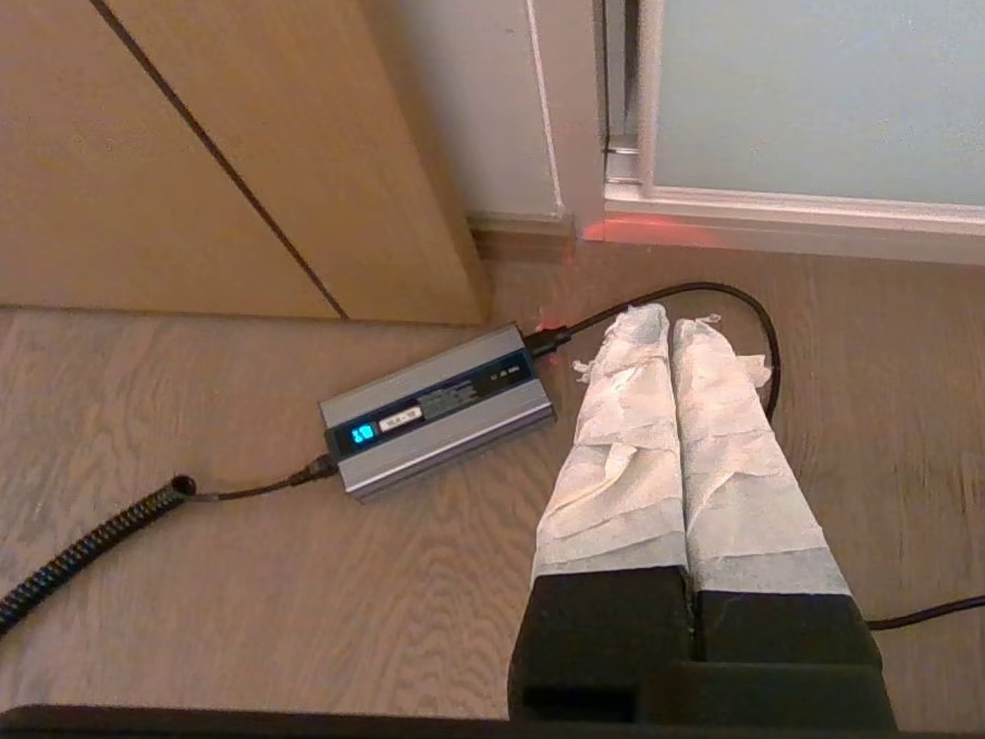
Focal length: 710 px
Tell me the distance from the viewpoint to the grey charger box at pixel (445, 406). Answer: 74.1 centimeters
What would the grey charger box at pixel (445, 406) measure tip to tip? Answer: 22.6 centimeters
